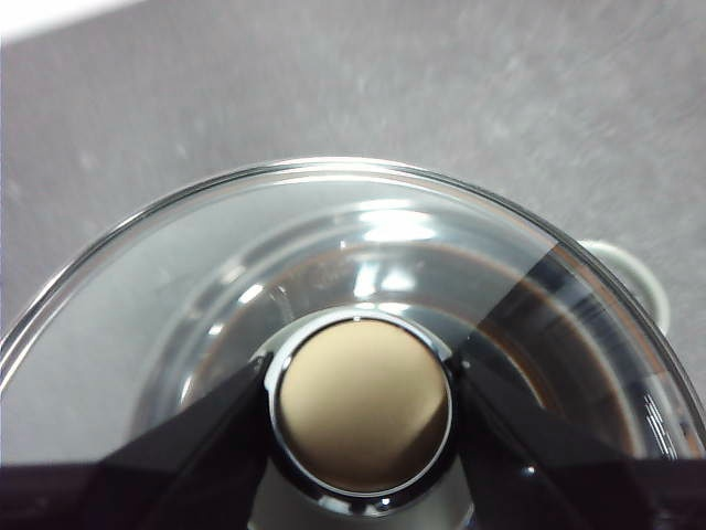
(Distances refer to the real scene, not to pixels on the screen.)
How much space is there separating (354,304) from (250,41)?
431 mm

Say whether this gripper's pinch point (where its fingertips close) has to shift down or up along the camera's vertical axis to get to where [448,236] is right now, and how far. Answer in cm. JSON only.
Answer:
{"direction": "up", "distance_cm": 3.8}

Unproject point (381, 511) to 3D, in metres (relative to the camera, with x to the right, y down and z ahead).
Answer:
(0.004, 0.049, 0.100)

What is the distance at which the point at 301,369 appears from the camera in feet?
0.356

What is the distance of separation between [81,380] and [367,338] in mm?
328

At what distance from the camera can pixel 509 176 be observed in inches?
17.65

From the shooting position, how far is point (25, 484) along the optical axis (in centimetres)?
5.5

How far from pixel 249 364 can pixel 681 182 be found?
1.498ft

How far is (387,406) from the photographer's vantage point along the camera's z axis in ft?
0.346

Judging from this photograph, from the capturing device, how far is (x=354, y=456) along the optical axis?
0.333ft

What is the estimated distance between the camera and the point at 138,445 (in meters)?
0.085

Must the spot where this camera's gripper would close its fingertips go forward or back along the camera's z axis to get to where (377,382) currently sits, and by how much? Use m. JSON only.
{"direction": "back", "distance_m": 0.025}

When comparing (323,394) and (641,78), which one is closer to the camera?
(323,394)

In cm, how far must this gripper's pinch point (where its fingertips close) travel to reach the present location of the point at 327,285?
6.2

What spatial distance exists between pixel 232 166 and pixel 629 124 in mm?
370

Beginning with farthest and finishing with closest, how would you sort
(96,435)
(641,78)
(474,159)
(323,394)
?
1. (641,78)
2. (474,159)
3. (96,435)
4. (323,394)

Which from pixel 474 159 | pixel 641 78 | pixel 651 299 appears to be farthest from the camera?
pixel 641 78

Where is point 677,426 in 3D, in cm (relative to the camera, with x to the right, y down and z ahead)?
(9.8, 5.0, 15.6)

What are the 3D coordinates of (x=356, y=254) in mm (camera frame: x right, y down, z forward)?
(-2, -4, 191)

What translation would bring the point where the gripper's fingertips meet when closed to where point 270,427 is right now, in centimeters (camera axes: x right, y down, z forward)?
(-2.0, 0.9, -2.2)

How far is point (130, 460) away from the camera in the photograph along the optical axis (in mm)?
79

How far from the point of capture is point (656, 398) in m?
0.160

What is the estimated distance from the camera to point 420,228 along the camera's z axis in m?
0.187

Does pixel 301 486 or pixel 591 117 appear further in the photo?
pixel 591 117

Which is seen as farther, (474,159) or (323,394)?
(474,159)

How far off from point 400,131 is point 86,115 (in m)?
0.298

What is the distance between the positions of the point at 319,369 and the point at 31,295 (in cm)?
38.1
